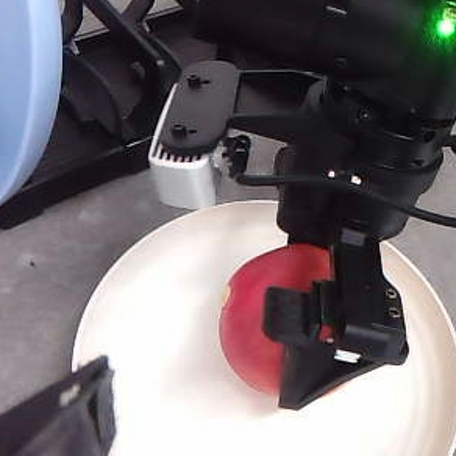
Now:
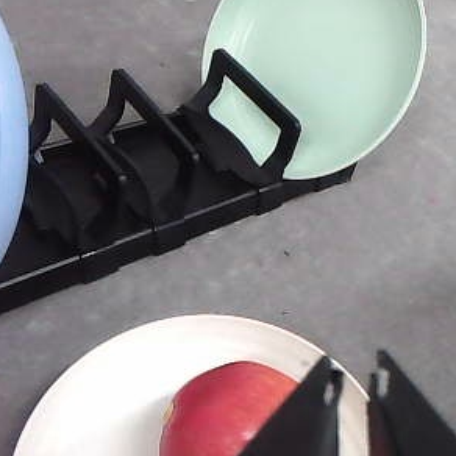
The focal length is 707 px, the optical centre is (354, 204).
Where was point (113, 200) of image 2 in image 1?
[153, 88]
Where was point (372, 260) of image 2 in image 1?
hidden
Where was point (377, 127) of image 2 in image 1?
out of view
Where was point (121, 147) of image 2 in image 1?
[156, 36]
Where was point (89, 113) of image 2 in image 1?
[122, 1]
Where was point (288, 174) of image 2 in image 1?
hidden
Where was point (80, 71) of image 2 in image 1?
out of view
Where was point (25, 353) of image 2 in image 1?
[80, 243]
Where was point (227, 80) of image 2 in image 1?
out of view
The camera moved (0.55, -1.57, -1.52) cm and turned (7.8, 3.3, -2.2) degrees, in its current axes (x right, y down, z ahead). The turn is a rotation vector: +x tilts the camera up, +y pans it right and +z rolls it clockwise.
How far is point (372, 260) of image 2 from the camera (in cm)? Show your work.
Same point in image 1: hidden, so can't triangulate
Estimated depth ≈ 55.5 cm
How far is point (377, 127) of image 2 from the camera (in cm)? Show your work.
Same point in image 1: out of view, so can't triangulate
Estimated depth ≈ 53.3 cm
